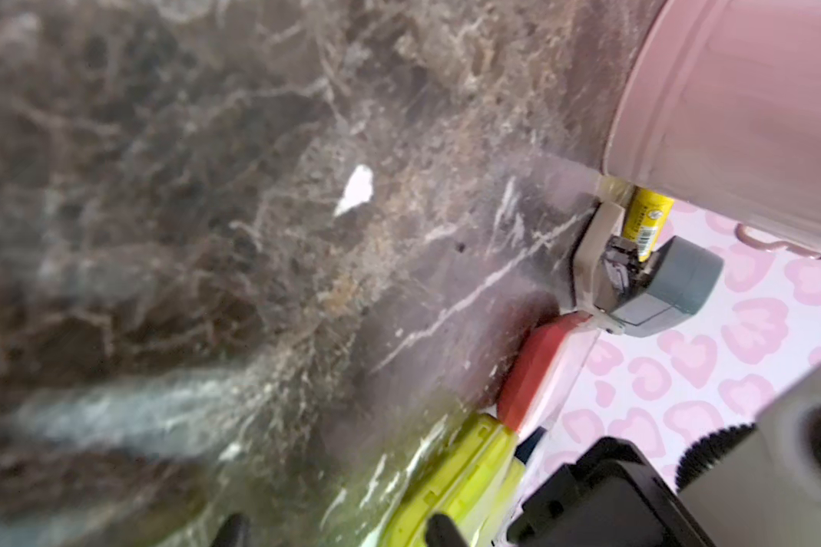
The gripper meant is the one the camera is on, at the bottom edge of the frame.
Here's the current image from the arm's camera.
> Estimate the left/right move needed to align the gripper with the grey-blue stapler at (647, 284). No need to be exact.
170 millimeters right.
> how far do the fingers have to go forward to get to the pink-red case at (535, 372)
No need to be exact.
154 millimeters.
> To grab the pink-red case at (535, 372), do I steer left or right?
Right.
> would 80 millimeters of forward travel leave the gripper short of the grey-blue stapler at (647, 284)
Yes.
